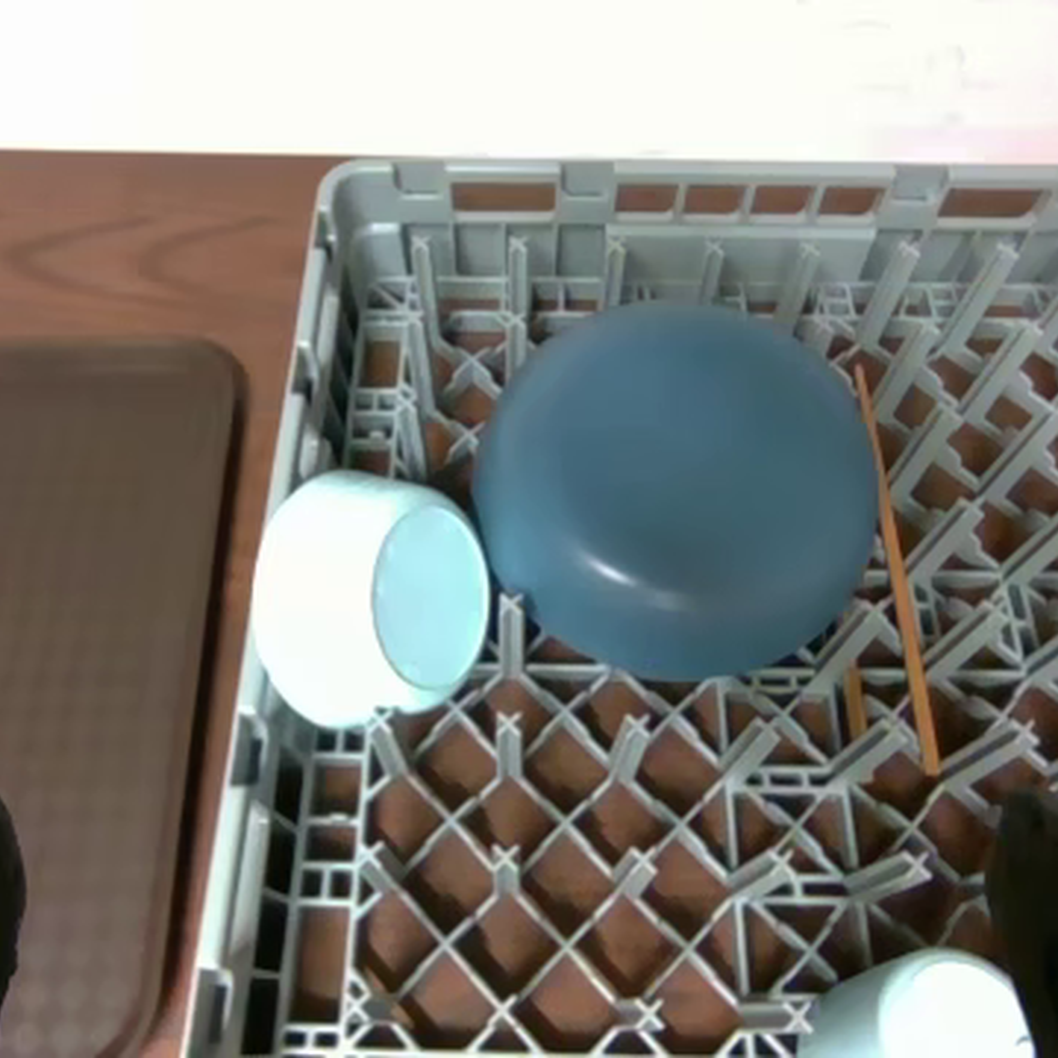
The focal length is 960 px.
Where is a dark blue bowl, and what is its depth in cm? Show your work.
Location: (674, 468)
Endpoints: (491, 421), (866, 557)
Span in the image = √((866 - 491)² + (557 - 421)²) = 399 px
Actual span ≈ 18.4 cm
Depth = focal length × actual span / span in the image = 960 × 18.4 / 399 = 44.3 cm
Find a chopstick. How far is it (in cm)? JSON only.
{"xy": [903, 603], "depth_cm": 48.7}
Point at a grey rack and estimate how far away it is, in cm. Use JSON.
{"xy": [583, 865], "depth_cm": 44.8}
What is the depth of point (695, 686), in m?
0.484
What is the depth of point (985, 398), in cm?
53.7
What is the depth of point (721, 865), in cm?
44.0
